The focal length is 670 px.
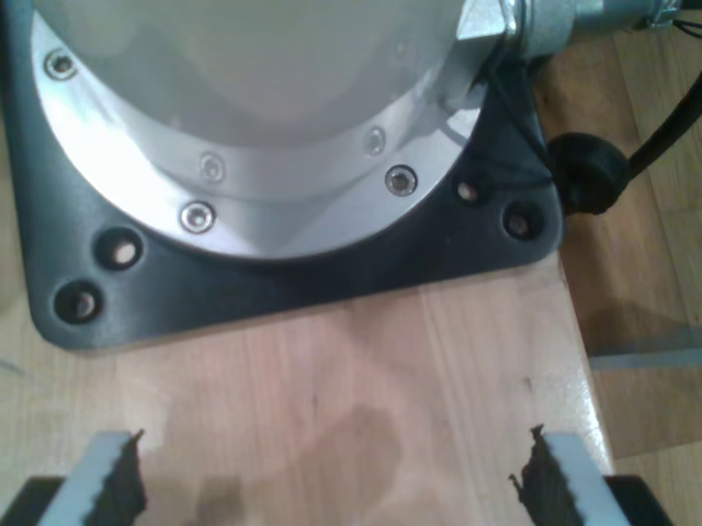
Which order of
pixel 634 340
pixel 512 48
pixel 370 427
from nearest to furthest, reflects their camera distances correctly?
pixel 512 48 → pixel 370 427 → pixel 634 340

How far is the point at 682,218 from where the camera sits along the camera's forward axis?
3.142ft

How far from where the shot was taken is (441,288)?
0.617 ft

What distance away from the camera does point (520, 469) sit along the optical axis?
182 mm

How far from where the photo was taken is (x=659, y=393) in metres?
0.923

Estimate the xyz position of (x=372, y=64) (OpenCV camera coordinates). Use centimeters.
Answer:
(0.3, -3.5, 11.7)

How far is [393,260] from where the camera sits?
0.183m

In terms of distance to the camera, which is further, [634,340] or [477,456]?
[634,340]

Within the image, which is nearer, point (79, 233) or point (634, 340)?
point (79, 233)

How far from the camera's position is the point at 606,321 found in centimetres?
93.2

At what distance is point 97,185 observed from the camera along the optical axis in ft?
0.555

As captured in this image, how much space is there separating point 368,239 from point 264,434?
0.059 meters

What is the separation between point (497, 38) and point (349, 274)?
70 millimetres

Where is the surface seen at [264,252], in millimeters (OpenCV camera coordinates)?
(-22, -4, 171)

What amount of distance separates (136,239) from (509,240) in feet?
0.334

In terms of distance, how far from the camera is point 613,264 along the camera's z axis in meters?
0.943

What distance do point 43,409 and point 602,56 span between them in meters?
0.999

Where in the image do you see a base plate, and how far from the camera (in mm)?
(273, 289), 179 mm
